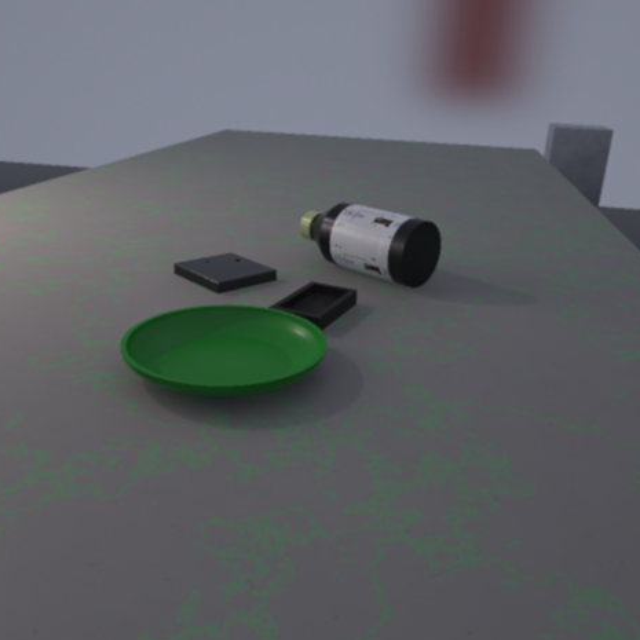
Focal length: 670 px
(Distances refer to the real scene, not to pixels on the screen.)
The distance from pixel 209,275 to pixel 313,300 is 10.0cm.
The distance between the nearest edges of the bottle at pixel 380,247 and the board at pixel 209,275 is 6.0cm.
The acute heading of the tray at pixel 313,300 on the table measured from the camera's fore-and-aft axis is 24 deg.
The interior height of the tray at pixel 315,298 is 0.8cm.
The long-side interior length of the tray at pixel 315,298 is 6.7cm.
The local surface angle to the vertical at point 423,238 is 0 deg.
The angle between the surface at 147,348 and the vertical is 62 deg.
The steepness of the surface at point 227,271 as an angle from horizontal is 0 deg.
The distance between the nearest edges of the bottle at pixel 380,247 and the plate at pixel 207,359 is 14.1cm.
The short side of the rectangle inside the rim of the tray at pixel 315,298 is 3.3cm.
